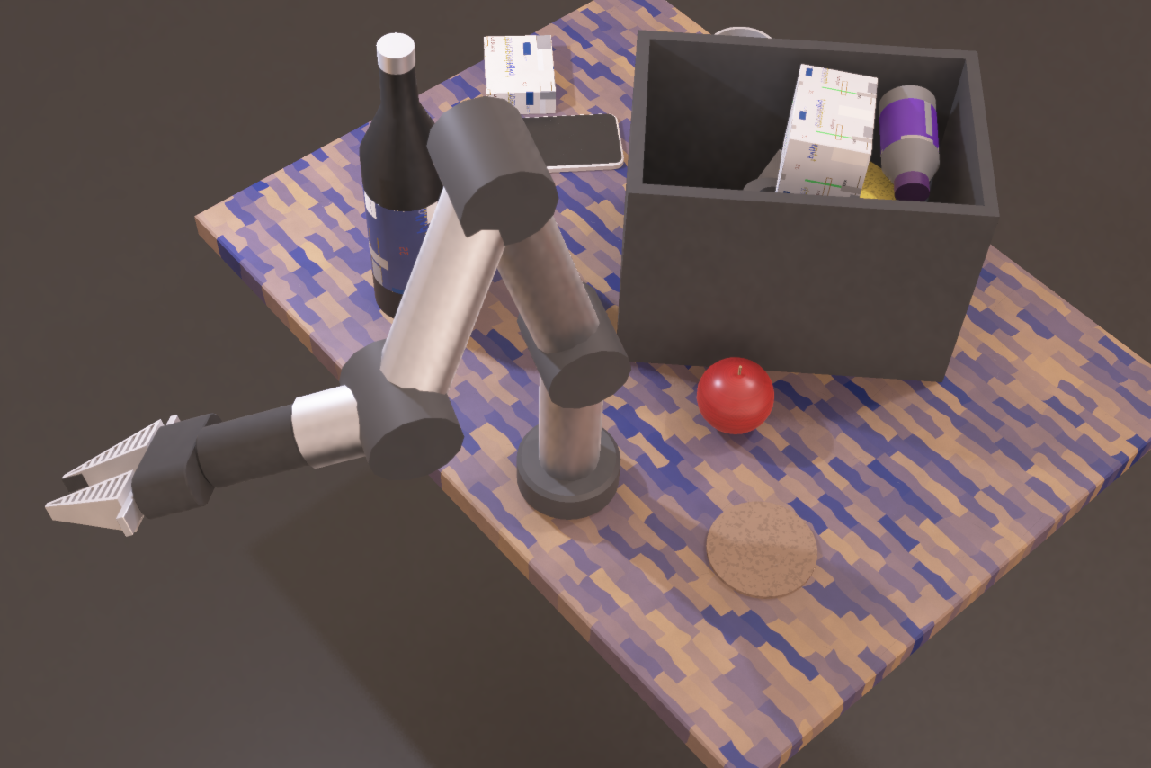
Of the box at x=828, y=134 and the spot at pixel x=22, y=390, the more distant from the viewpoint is the spot at pixel x=22, y=390.
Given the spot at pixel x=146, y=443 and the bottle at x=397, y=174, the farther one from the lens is the bottle at x=397, y=174.
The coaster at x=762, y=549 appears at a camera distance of 4.4 ft.
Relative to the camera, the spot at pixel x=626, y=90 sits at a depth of 5.6 ft.
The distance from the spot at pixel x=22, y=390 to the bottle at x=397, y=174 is 4.0 ft.
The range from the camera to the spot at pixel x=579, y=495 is 4.4 ft.
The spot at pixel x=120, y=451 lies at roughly 3.8 ft from the camera.
